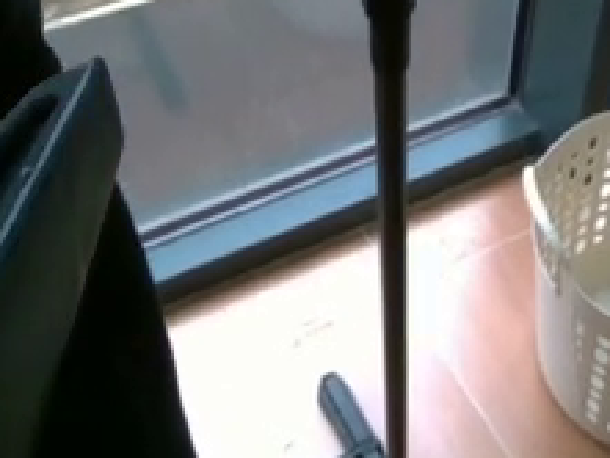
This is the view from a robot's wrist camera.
Input: 200 centimetres — is the surface at (222, 368) closer than that to the camera? Answer yes or no.
Output: yes
Input: Along the viewing direction, how far away is the surface at (545, 412), in centimeters?
Output: 113.7
Input: Need depth of the surface at (313, 429) from the camera. Use centimeters.
Output: 109.7
Input: i need the depth for the surface at (498, 304)
Use centimeters.
Output: 120.9
Input: I'd like the distance from the camera to the surface at (429, 219). Use centimeters.
Output: 129.8
